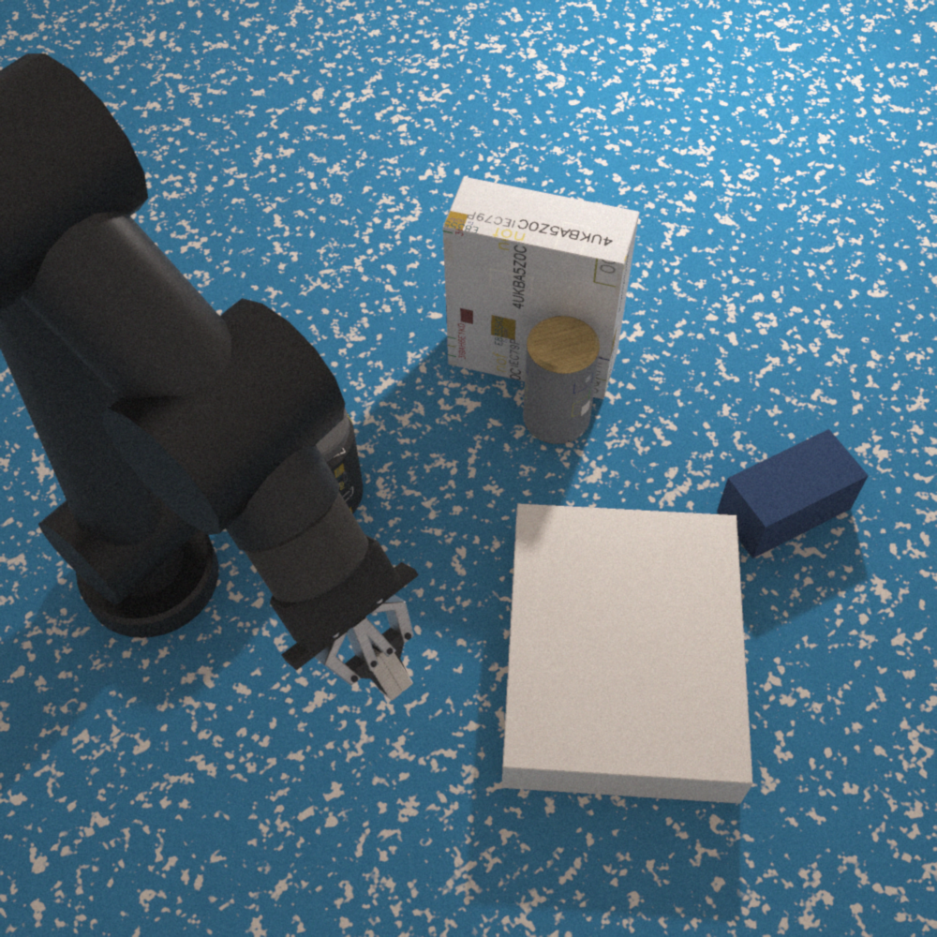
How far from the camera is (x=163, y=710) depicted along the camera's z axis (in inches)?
39.51

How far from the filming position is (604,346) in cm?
110.4

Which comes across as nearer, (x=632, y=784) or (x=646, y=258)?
(x=632, y=784)

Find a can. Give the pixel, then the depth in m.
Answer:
(559, 379), 1.053 m

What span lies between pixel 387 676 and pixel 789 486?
47.2 centimetres

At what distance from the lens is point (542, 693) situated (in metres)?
0.95

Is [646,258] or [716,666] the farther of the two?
[646,258]

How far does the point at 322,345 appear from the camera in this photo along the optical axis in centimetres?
121.5

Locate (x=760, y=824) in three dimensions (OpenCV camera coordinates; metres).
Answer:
(0.236, 0.287, 0.947)

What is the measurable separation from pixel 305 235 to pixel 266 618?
465 millimetres

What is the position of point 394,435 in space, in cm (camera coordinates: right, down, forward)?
(-7.2, -3.3, 115.4)

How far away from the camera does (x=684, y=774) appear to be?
3.004 ft

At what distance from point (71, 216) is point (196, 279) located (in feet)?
2.30

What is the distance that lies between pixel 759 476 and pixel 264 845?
53.0 centimetres

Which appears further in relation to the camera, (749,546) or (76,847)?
(749,546)

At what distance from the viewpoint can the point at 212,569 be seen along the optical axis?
1.04m

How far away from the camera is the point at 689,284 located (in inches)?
49.37

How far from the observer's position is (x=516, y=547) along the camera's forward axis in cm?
102.5
